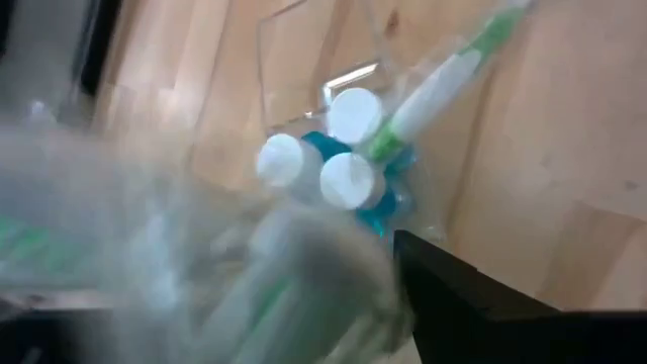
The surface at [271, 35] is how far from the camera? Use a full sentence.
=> The surface at [271, 35] has a depth from the camera of 253 mm.
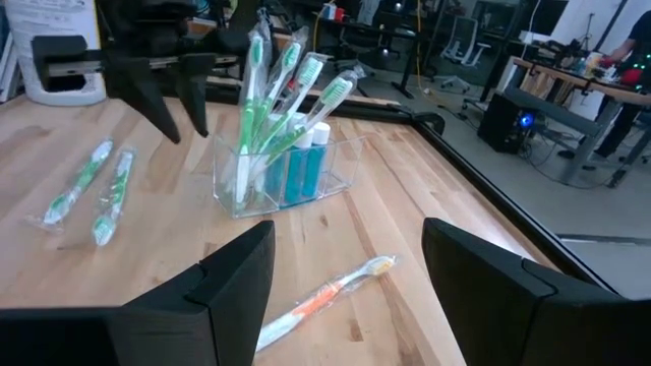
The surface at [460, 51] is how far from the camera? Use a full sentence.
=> The surface at [460, 51] has a depth from the camera of 5038 mm.
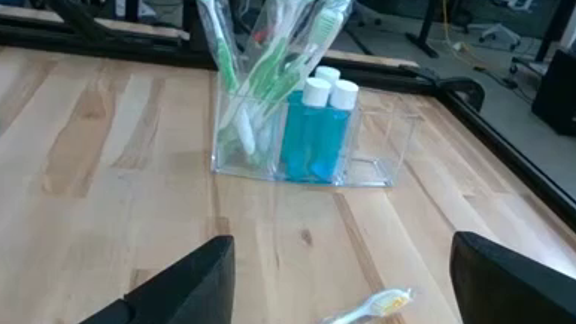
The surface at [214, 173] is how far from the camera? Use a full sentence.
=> The surface at [214, 173] has a depth from the camera of 447 mm.
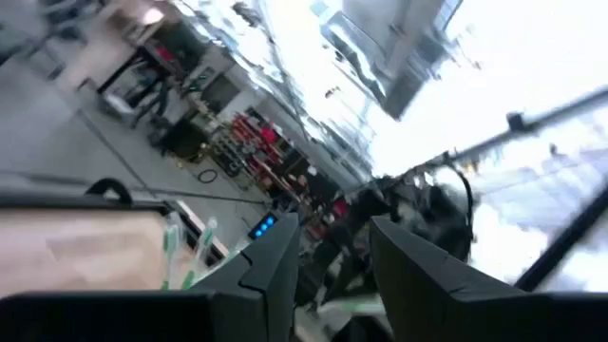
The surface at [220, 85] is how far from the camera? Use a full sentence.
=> The surface at [220, 85] has a depth from the camera of 3657 mm.
